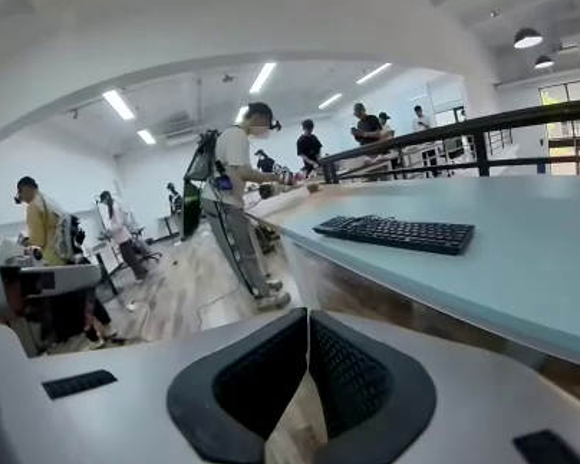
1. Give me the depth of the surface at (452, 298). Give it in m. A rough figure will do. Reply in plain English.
Estimated at 0.3 m.
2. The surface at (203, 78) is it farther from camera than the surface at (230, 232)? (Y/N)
Y.
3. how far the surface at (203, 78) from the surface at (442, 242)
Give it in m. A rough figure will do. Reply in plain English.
~5.0 m
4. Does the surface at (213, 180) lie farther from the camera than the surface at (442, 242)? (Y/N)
Y.
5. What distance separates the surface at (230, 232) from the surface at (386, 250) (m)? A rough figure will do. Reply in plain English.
The distance is about 1.2 m.
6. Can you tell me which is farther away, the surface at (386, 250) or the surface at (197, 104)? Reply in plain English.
The surface at (197, 104) lies farther out.
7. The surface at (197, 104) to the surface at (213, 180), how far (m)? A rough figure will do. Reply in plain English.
Best guess: 4.6 m.
